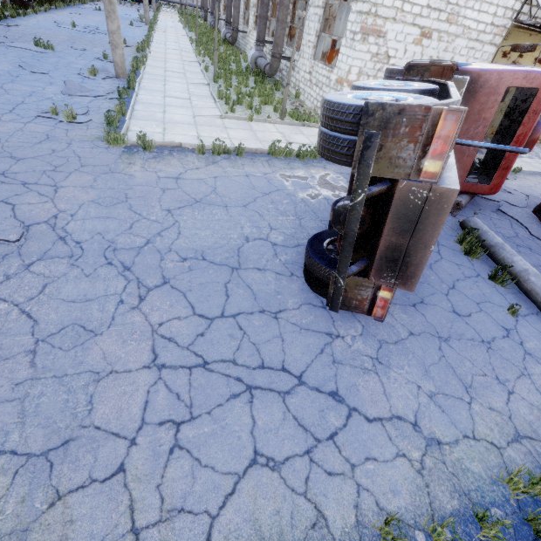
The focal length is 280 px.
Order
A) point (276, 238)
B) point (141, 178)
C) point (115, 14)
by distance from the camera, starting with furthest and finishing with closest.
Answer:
point (115, 14) > point (141, 178) > point (276, 238)

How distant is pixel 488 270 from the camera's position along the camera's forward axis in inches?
233

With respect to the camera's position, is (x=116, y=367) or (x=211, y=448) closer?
(x=211, y=448)

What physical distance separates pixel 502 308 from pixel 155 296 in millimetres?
5919

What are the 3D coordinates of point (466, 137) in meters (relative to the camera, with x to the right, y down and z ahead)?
(5.01, -3.40, 7.17)

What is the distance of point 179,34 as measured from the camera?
27097 millimetres

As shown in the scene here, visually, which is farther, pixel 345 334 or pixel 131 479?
pixel 345 334

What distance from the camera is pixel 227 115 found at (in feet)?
33.8

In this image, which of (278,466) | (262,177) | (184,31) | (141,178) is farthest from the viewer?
(184,31)

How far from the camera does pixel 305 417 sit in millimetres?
3120

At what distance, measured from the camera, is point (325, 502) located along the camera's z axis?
2605mm

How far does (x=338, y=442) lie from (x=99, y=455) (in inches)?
91.7

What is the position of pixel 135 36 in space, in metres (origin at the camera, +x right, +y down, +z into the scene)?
(-10.60, -18.41, 21.72)

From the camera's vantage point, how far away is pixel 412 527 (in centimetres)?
258

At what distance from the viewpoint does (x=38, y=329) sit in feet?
10.9

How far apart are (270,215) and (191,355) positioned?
3.55 meters

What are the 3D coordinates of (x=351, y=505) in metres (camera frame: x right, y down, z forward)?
(0.75, 2.19, 2.62)

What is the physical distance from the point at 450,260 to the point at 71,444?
269 inches

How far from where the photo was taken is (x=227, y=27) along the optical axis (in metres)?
26.9

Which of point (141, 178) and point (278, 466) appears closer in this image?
point (278, 466)

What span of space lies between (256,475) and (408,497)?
1501mm

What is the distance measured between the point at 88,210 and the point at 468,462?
21.9ft

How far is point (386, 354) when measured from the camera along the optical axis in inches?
154
